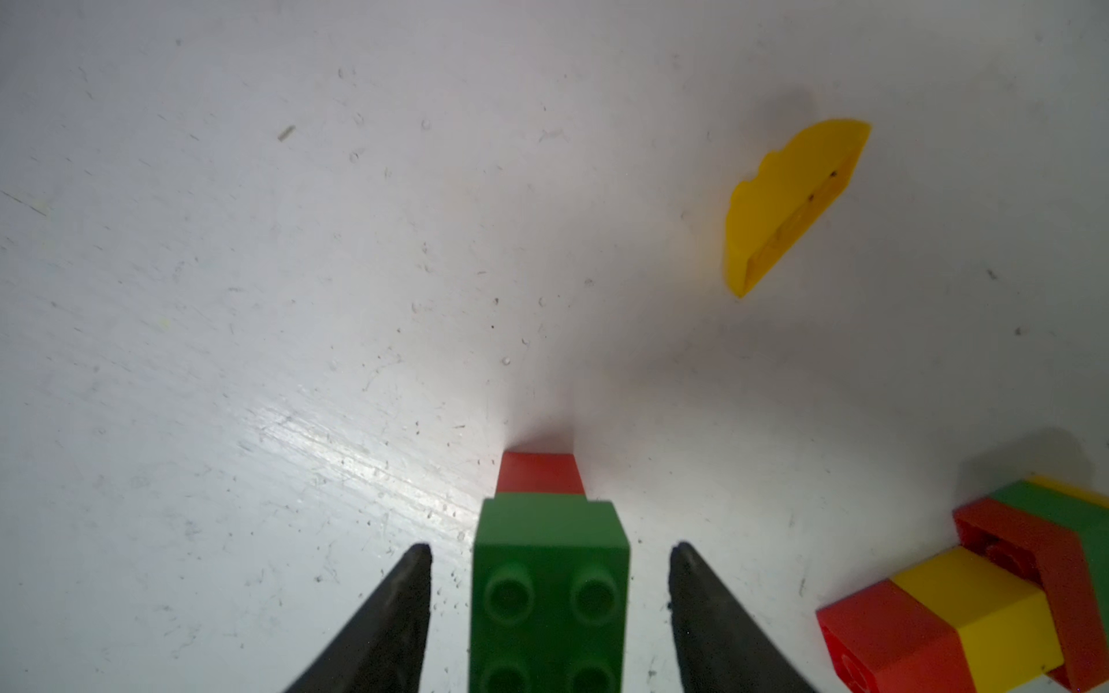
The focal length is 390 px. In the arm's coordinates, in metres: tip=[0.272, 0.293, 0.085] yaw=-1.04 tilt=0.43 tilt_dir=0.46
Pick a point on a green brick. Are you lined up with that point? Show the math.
Green brick: pixel (552, 552)
Going straight down, the gripper lands at: (554, 564)
Gap right in the image ≈ -0.001 m
Gap up in the image ≈ 0.014 m
Image right, in the arm's axes = (cos(yaw), sin(yaw)) = (cos(-1.04), sin(-1.04)) = (0.506, -0.862)
Image up, in the arm's axes = (-sin(yaw), cos(yaw)) = (0.862, 0.506)
Move = gap right * image right + gap up * image up = -0.001 * (0.506, -0.862) + 0.014 * (0.862, 0.506) = (0.012, 0.008) m
Goal = tip + move = (0.272, 0.293) + (0.012, 0.008) = (0.284, 0.301) m
Length of the move = sqrt(0.012^2 + 0.008^2) = 0.014 m
Lined up (within 0.02 m)? 0.014 < 0.02, so yes
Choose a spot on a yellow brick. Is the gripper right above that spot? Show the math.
Yellow brick: pixel (995, 607)
Going straight down, the gripper lands at: (554, 564)
Gap right in the image ≈ 0.183 m
Gap up in the image ≈ -0.052 m
Image right, in the arm's axes = (cos(yaw), sin(yaw)) = (cos(-1.04), sin(-1.04)) = (0.506, -0.862)
Image up, in the arm's axes = (-sin(yaw), cos(yaw)) = (0.862, 0.506)
Move = gap right * image right + gap up * image up = 0.183 * (0.506, -0.862) + (-0.052) * (0.862, 0.506) = (0.048, -0.184) m
Goal = tip + move = (0.272, 0.293) + (0.048, -0.184) = (0.320, 0.109) m
Length of the move = sqrt(0.048^2 + (-0.184)^2) = 0.190 m
Lined up (within 0.02 m)? 0.190 >= 0.02, so no
